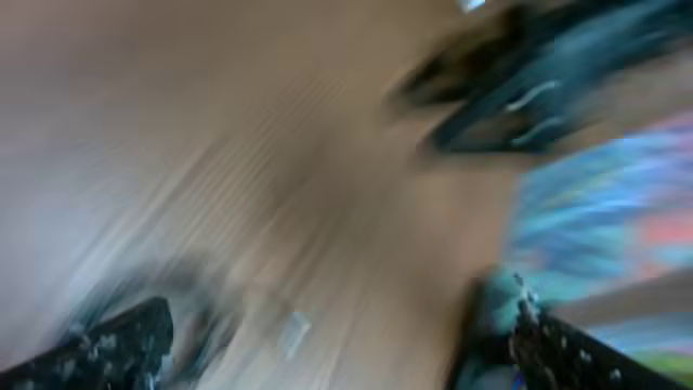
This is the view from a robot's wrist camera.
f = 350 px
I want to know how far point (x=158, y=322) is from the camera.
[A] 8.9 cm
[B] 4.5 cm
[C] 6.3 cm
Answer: [A]
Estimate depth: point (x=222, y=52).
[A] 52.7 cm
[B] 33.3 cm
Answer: [A]
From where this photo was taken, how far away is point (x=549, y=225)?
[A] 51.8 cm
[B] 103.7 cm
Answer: [B]
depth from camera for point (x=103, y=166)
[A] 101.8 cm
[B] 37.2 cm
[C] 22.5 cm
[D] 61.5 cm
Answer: [B]
